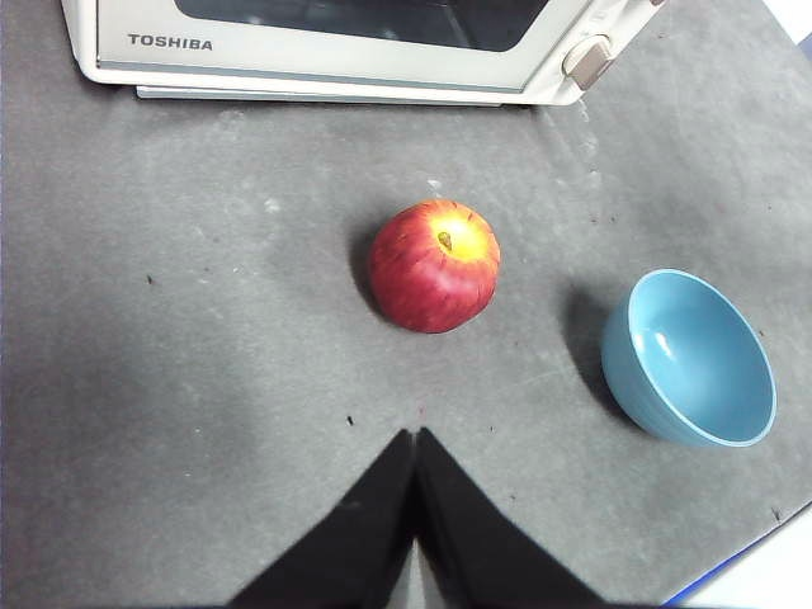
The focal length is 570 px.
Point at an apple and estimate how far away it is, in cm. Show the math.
Location: (435, 267)
Endpoints: (374, 296), (493, 237)
Span in pixels = sqrt((493 - 374)^2 + (296 - 237)^2) = 133 px
Physical span ≈ 7.5 cm
Depth = focal length * physical span / span in pixels = 570 * 7.5 / 133 = 32.1 cm
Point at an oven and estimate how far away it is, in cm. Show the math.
Location: (344, 56)
Endpoints: (72, 53), (619, 53)
Span in pixels = 619 - 72 = 547 px
Physical span ≈ 35.8 cm
Depth = focal length * physical span / span in pixels = 570 * 35.8 / 547 = 37.3 cm
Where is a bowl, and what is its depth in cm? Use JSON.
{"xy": [689, 357], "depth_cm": 42.5}
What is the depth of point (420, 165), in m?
0.42
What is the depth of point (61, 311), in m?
0.27
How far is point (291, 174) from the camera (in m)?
0.36
